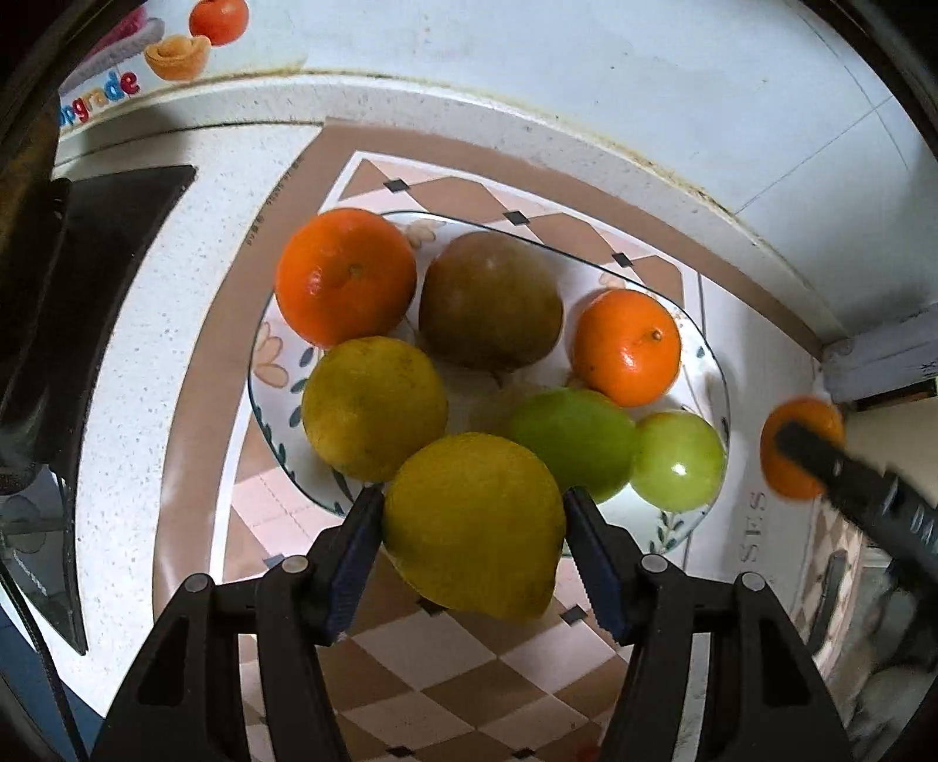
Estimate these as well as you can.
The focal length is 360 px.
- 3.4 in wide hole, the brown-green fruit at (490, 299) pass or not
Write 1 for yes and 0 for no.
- 1
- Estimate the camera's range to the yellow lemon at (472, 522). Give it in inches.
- 3.7 in
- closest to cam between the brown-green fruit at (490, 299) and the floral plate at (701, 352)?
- the brown-green fruit
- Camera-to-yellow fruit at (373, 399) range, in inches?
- 4.7 in
